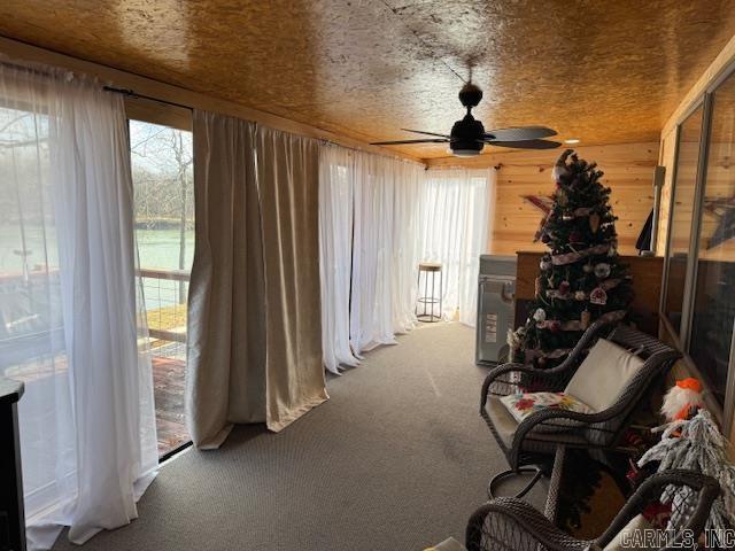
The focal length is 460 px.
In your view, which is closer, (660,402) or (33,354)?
(33,354)

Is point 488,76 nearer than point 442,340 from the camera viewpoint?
Yes

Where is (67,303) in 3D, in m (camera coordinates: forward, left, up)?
(2.25, 1.46, -0.14)

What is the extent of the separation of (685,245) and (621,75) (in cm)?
97

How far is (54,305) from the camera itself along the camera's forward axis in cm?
222

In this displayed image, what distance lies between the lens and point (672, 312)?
2727mm

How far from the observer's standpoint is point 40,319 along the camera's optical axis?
217 cm

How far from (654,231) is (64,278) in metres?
4.31

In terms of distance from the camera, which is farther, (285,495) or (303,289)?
(303,289)

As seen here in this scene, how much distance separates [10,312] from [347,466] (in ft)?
6.46

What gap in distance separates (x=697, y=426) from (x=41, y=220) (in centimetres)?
266

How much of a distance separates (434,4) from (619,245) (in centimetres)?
451

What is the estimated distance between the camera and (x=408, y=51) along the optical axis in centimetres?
211

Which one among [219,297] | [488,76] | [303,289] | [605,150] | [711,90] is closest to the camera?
[711,90]

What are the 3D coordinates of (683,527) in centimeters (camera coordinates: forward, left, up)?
(114, -77, -62)

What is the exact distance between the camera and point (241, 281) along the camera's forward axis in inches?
127

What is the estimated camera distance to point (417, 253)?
629 centimetres

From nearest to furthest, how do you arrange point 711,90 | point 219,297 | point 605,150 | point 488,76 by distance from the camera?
point 711,90
point 488,76
point 219,297
point 605,150

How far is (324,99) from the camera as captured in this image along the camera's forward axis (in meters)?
3.11

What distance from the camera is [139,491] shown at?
257 centimetres

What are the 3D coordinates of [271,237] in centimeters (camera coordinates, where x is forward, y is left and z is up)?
(338, 70, 28)

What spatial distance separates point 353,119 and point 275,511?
9.52 feet

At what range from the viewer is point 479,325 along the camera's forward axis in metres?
4.92
